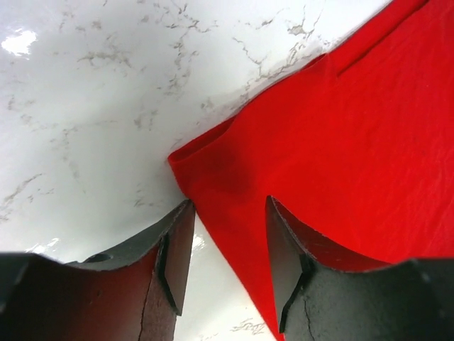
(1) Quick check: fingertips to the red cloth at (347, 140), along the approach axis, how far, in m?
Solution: Approx. 0.07 m.
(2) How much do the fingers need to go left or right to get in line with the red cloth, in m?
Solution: From here, 0.09 m to the right.
